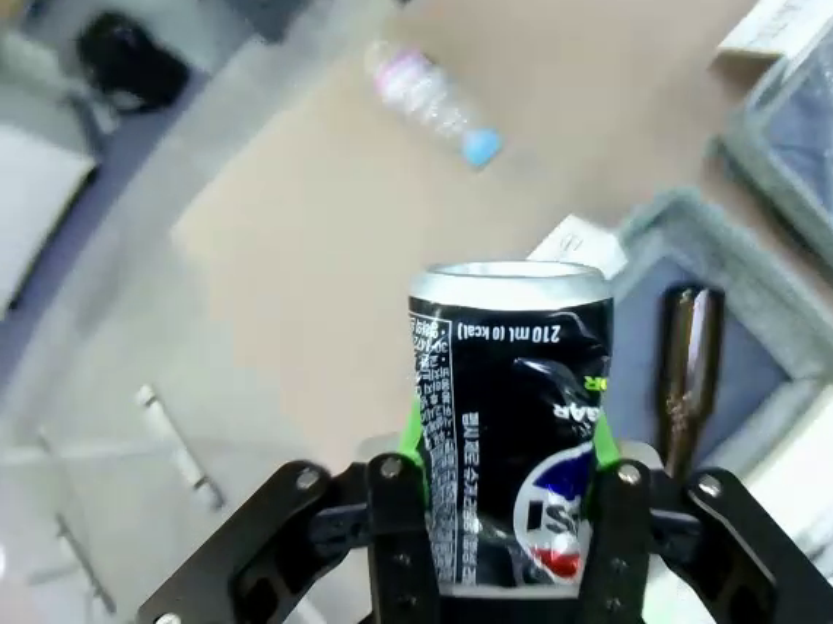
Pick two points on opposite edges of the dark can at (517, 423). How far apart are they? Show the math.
Physical size ≈ 3.9 cm
Edge pixels: (420, 423), (595, 423)
Apparent size = 595 − 420 = 175 px
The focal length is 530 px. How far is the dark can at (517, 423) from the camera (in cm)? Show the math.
Depth = focal length × physical size ÷ apparent size = 530 × 3.9 ÷ 175 = 11.8 cm
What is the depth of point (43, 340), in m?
1.752
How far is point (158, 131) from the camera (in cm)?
169.5
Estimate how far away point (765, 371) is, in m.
0.431
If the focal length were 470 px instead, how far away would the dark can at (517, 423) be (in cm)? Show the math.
Depth = focal length × physical size ÷ apparent size = 470 × 3.9 ÷ 175 = 10.5 cm
